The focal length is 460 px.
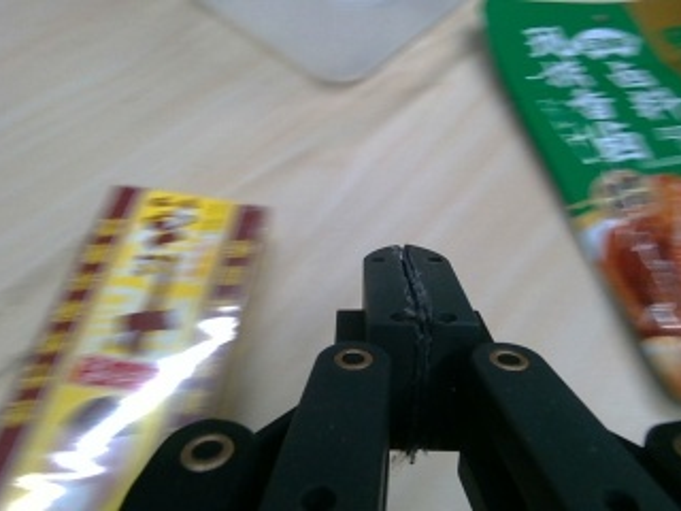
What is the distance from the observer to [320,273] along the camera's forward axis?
189 millimetres

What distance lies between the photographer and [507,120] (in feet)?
0.773

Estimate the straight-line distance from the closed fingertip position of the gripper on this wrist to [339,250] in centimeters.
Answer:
8.5

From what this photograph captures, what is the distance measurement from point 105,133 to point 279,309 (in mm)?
125

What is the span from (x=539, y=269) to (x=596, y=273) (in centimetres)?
2.6

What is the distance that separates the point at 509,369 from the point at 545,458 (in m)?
0.019

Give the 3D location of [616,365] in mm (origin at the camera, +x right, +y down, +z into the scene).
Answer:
(107, 43, 174)

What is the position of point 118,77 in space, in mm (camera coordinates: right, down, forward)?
(-114, -91, 240)

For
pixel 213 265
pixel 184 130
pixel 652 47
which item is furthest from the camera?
pixel 652 47

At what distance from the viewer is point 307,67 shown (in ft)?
0.815

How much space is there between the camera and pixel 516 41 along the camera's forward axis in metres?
0.247

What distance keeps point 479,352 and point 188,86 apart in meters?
0.219

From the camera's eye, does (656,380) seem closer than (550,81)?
Yes

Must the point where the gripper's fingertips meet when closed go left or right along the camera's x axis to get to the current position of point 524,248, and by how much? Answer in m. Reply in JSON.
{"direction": "right", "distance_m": 0.065}

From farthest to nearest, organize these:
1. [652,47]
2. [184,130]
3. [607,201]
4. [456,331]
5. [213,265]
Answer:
[652,47] → [184,130] → [607,201] → [213,265] → [456,331]

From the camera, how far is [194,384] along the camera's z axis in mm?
140

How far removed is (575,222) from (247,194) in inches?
5.78

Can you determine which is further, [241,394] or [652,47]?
[652,47]

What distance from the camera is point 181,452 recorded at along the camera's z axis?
5.7cm

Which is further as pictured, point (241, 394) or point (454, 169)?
point (454, 169)

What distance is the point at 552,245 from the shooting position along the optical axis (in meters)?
0.200

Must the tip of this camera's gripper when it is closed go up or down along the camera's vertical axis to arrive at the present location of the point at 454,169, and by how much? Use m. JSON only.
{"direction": "up", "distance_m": 0.048}

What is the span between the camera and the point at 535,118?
0.224 m

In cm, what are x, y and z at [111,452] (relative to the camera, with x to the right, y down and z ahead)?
(-6.2, 5.4, 12.8)

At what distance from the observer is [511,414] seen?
0.194 ft

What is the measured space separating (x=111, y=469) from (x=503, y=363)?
11.0 cm

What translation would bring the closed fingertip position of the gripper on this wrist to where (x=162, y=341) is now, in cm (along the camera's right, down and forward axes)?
(-7.1, 2.0, 3.4)
